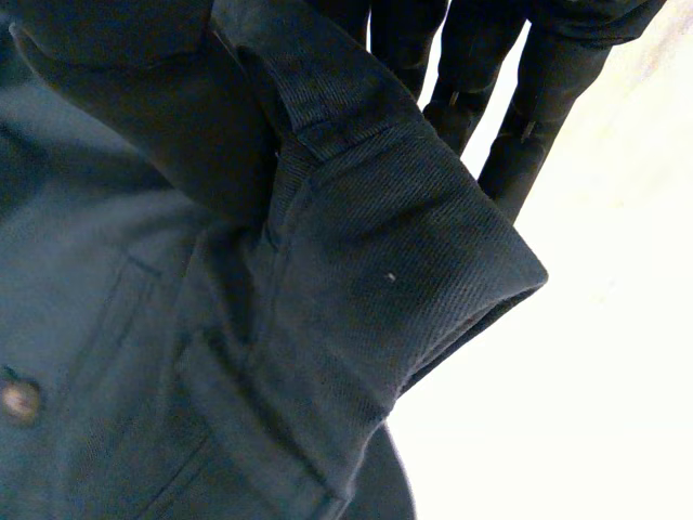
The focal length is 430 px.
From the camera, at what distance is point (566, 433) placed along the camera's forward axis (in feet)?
1.39

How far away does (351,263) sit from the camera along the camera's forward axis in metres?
0.07

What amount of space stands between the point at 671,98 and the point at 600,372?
0.35m

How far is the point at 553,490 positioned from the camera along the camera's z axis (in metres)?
0.37

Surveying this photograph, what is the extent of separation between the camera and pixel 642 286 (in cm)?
54.2

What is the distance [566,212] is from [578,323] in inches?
6.15

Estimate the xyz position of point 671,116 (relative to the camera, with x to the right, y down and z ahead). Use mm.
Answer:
(393, -167, 505)

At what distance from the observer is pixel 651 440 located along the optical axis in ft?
1.67

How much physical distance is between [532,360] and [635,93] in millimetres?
356

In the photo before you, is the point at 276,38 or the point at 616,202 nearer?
the point at 276,38

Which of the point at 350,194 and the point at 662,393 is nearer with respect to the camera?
the point at 350,194

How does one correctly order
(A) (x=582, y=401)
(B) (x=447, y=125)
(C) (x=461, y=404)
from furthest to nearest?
(A) (x=582, y=401) → (C) (x=461, y=404) → (B) (x=447, y=125)

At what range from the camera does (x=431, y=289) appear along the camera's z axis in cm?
6.7

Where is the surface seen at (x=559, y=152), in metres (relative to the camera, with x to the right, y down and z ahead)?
(0.302, -0.145, 0.591)

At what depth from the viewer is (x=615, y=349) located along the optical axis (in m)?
0.57

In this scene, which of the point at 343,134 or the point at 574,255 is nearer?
the point at 343,134

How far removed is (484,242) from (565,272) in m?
0.61

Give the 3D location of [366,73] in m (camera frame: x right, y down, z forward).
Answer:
(0.004, -0.033, 0.076)

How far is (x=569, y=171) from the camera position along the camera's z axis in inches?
23.05

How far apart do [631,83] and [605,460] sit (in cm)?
44.4

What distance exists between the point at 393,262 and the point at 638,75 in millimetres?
619

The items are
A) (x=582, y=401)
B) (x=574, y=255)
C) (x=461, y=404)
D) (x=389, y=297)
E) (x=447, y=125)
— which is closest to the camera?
(x=389, y=297)

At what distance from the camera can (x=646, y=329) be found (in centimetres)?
54.3
